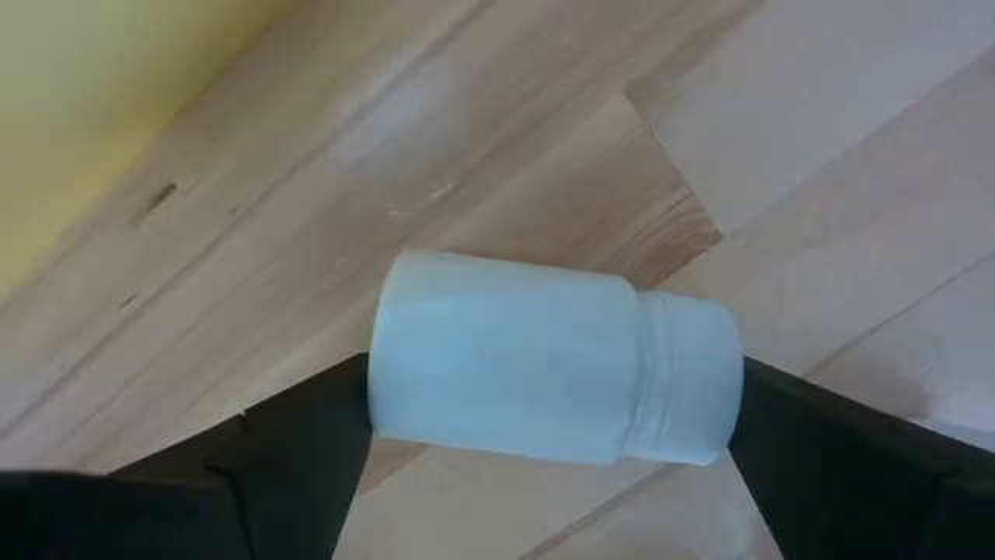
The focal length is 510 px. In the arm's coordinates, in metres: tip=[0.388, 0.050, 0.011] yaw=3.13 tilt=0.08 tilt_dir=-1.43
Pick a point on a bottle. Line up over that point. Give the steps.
Bottle: at (552, 381)
Spot straight below the gripper: (548, 368)
Offset right in the image ≈ 0.000 m
Offset up in the image ≈ 0.004 m
Image right, in the arm's axes = (cos(yaw), sin(yaw)) = (cos(3.13), sin(3.13)) = (-1.000, 0.012)
Image up, in the arm's axes = (-sin(yaw), cos(yaw)) = (-0.012, -1.000)
Move = offset right × image right + offset up × image up = 0.000 × (-1.000, 0.012) + 0.004 × (-0.012, -1.000) = (0.000, -0.004) m
Target = tip + move = (0.388, 0.050) + (0.000, -0.004) = (0.388, 0.046) m
Distance to move = √(0.000² + (-0.004)²) = 0.004 m
Already lined up (within 0.02 m)? 0.004 < 0.02, so yes
